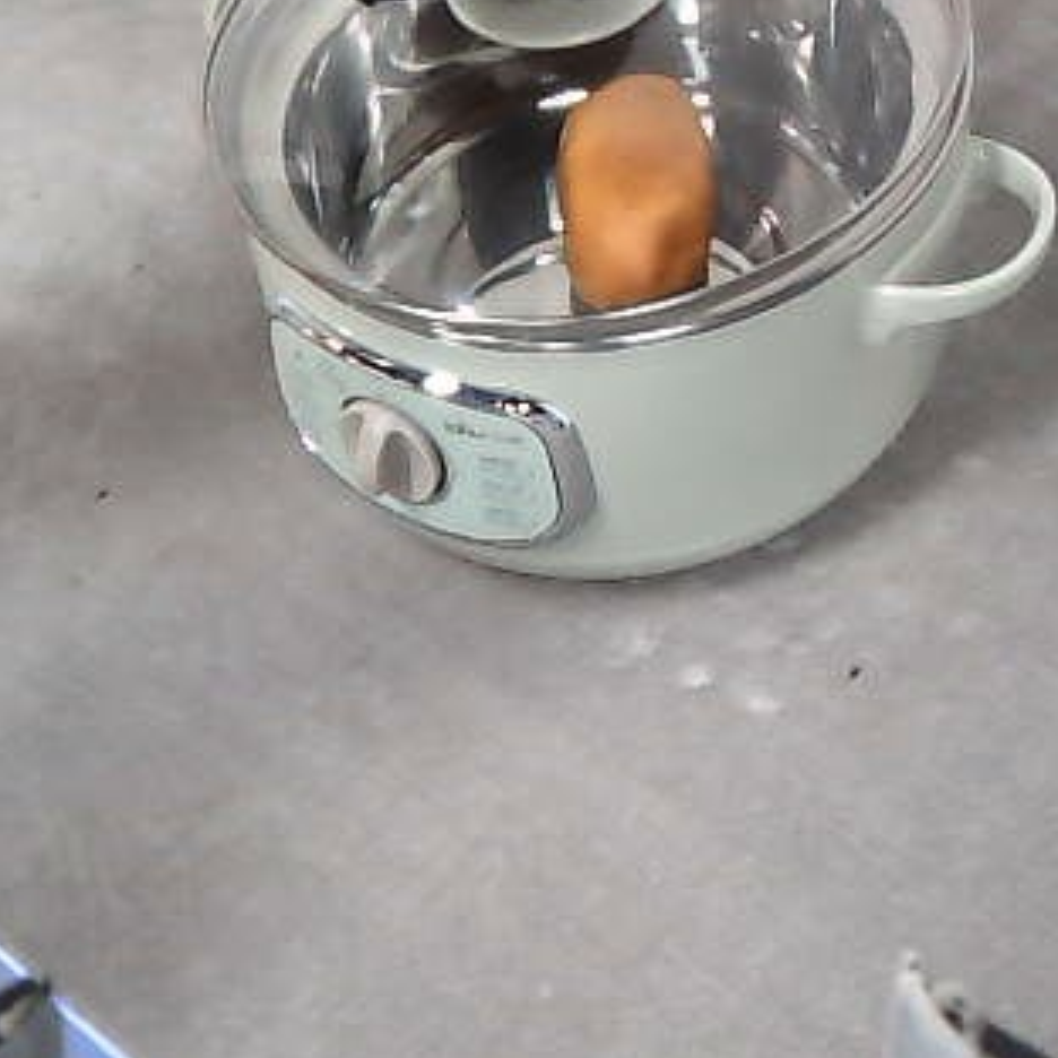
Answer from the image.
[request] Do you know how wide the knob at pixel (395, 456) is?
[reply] roughly 29 millimetres
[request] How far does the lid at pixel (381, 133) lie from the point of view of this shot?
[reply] Around 557 millimetres.
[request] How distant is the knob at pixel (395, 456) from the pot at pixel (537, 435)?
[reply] I'd say 50 millimetres.
